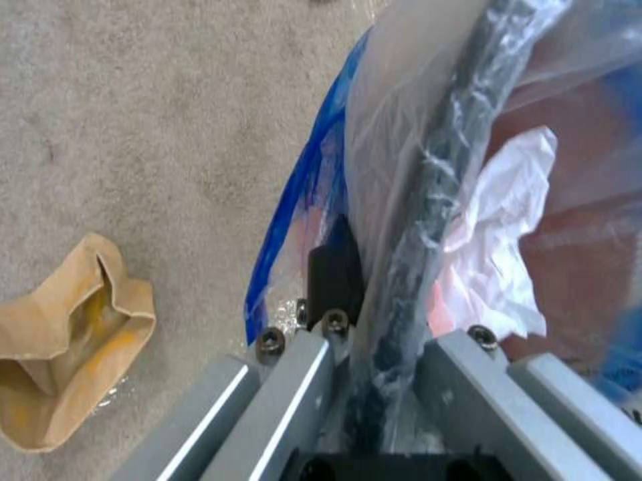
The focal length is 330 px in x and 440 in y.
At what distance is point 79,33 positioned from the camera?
380 millimetres

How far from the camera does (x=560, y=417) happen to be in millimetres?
71

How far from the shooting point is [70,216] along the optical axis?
380mm

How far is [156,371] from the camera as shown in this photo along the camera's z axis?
411mm

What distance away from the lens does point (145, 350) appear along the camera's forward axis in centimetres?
40.8

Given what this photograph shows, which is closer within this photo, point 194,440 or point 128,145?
point 194,440

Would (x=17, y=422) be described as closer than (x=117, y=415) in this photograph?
Yes

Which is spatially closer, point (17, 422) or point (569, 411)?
point (569, 411)

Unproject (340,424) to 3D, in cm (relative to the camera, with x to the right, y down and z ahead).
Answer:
(0.6, 4.1, 9.7)

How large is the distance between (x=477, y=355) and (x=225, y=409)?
62 millimetres

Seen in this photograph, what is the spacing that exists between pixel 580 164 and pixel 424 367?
0.146 m

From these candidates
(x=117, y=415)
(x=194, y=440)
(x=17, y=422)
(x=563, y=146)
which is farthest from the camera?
(x=117, y=415)

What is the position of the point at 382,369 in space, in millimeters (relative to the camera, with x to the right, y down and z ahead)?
(17, 26, 87)

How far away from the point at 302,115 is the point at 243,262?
178 millimetres

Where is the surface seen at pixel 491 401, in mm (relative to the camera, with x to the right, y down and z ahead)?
(37, 26, 69)

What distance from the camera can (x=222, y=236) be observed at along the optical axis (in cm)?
43.8

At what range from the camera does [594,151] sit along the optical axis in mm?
167

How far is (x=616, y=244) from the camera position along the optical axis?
0.562 feet

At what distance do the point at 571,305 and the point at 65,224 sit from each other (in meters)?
0.483

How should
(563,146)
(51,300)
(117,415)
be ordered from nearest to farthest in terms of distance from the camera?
(563,146) < (51,300) < (117,415)

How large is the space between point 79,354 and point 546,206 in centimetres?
45.1

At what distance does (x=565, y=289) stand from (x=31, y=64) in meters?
0.527

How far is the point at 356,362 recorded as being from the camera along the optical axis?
0.304 feet
